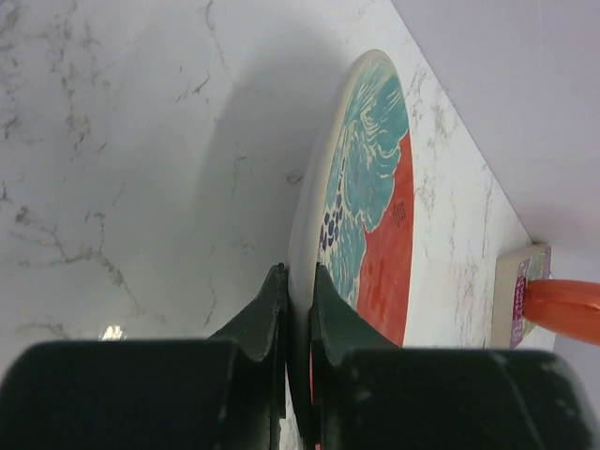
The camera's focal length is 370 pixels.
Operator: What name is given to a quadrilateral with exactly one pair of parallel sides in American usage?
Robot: A trapezoid
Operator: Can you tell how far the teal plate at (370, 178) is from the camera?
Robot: Around 8.8 inches.
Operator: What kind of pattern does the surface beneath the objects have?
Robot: White marble with grey veins
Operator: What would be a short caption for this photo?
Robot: Gripper holding a colourful patterned plate
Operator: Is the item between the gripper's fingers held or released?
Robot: Held
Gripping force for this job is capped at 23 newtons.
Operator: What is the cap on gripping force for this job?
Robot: 23 newtons
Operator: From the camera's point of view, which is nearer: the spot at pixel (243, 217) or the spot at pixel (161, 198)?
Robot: The spot at pixel (161, 198) is the nearer one.
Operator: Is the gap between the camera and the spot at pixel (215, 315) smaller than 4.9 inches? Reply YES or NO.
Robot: NO
